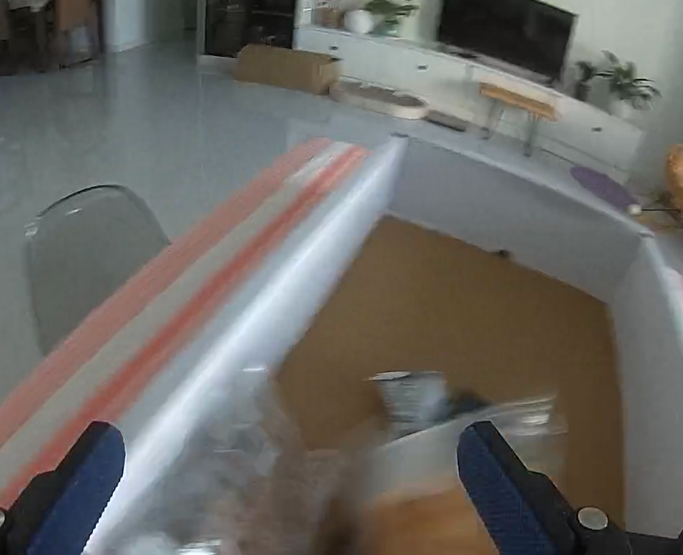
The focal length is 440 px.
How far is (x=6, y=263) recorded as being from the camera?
1172mm

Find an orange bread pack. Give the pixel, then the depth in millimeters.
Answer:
[426, 536], 166 millimeters

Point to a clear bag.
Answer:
(233, 500)

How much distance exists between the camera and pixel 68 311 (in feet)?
1.772

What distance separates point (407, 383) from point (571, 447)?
0.145 metres

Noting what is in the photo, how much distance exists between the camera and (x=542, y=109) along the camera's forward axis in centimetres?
226.3

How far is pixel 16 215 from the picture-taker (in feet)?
4.498

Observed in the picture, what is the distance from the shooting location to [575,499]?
0.819ft

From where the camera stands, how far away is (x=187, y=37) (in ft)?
12.385

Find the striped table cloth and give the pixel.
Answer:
(139, 342)

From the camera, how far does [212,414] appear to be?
0.207m

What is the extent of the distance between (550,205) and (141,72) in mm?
3274

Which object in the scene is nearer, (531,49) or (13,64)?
(531,49)

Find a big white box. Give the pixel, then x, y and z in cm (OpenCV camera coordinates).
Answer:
(254, 306), at (-4.6, 1.5, 23.0)

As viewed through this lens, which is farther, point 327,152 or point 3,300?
point 3,300

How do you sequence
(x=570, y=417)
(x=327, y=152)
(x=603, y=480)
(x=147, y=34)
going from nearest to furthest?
(x=603, y=480), (x=570, y=417), (x=327, y=152), (x=147, y=34)

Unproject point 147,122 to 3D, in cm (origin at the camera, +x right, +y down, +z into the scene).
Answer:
(-100.8, -84.4, 209.1)

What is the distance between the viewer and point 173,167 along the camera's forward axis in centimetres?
173.9

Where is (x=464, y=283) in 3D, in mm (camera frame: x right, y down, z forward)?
(119, 5, 414)

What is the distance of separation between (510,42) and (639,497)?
282.9 centimetres

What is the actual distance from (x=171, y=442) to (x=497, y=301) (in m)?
0.325
